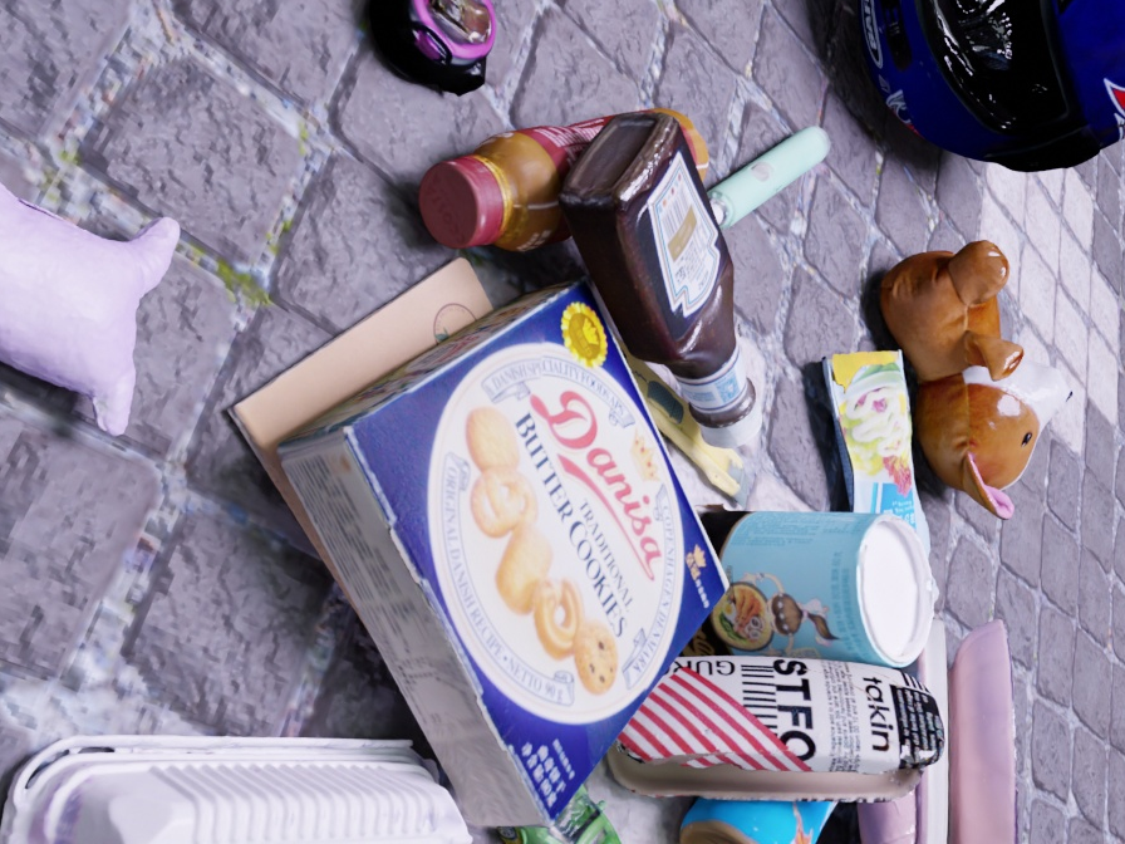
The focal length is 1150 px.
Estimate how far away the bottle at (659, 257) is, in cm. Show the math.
Edges: (621, 113), (727, 447)
True span ≈ 17.9 cm
Apparent span = √((727 − 621)² + (447 − 113)²) = 350 px
Depth = focal length × true span ÷ apparent span = 1150 × 17.9 ÷ 350 = 58.8 cm
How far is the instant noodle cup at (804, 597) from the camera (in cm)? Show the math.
Edges: (711, 610), (933, 615)
True span ≈ 12.1 cm
Apparent span = √((933 − 711)² + (615 − 610)²) = 222 px
Depth = focal length × true span ÷ apparent span = 1150 × 12.1 ÷ 222 = 62.7 cm
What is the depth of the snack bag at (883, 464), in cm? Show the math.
Edges: (894, 350), (927, 554)
True span ≈ 14.2 cm
Apparent span = √((927 − 894)² + (554 − 350)²) = 207 px
Depth = focal length × true span ÷ apparent span = 1150 × 14.2 ÷ 207 = 78.9 cm
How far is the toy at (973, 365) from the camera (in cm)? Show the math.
Edges: (933, 250), (1010, 517)
True span ≈ 20.7 cm
Apparent span = √((1010 − 933)² + (517 − 250)²) = 278 px
Depth = focal length × true span ÷ apparent span = 1150 × 20.7 ÷ 278 = 85.6 cm
